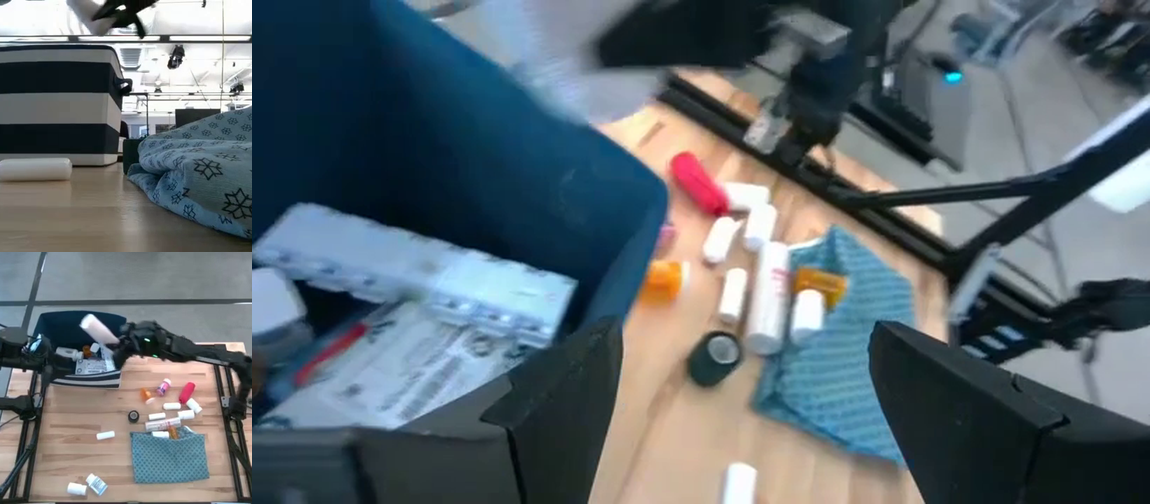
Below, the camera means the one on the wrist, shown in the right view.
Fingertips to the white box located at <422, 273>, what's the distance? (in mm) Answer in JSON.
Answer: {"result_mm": 313}
